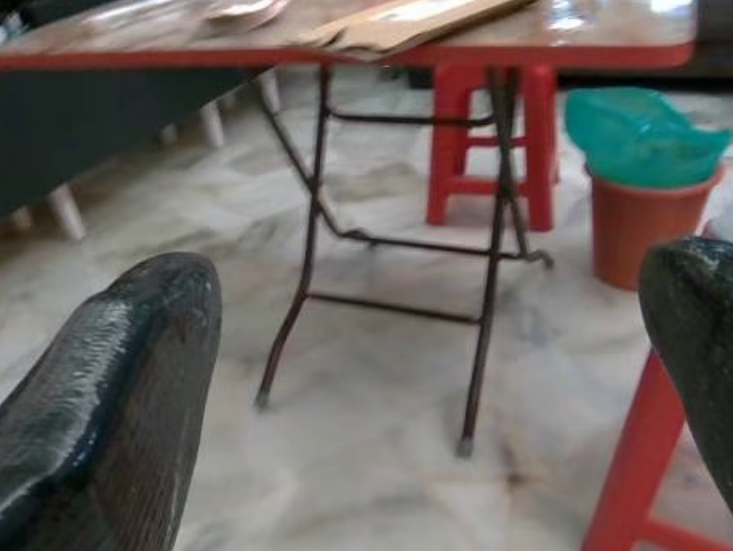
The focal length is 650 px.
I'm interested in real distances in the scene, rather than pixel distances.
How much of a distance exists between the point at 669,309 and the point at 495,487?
102.7 centimetres

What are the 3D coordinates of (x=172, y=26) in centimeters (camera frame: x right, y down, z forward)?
(-24.5, -31.2, 82.0)

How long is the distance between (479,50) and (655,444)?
1.652ft

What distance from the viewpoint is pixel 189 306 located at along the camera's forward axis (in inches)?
3.22

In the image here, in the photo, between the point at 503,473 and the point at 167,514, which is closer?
the point at 167,514

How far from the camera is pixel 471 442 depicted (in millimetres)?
1109

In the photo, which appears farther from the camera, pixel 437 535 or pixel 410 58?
pixel 437 535

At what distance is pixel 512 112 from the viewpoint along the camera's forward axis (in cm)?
103.8

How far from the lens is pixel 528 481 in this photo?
3.437 feet

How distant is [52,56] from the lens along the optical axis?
0.823 meters

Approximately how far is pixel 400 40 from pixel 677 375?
550 mm

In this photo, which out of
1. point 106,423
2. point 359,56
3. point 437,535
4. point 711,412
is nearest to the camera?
point 106,423

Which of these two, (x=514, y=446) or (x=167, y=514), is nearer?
(x=167, y=514)

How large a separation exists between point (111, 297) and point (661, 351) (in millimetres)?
77

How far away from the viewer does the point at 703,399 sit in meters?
0.084

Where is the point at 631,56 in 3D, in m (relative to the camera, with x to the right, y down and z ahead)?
(0.227, -0.187, 0.560)

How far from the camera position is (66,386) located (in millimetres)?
61

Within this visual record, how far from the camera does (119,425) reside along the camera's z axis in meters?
0.060

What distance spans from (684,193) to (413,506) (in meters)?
0.790

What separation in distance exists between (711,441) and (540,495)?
1.022 meters

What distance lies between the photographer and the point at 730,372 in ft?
0.253

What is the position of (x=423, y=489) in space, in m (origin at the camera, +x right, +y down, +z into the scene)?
(0.093, 0.353, 1.056)

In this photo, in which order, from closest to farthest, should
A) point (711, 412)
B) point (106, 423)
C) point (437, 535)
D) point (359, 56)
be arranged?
point (106, 423), point (711, 412), point (359, 56), point (437, 535)
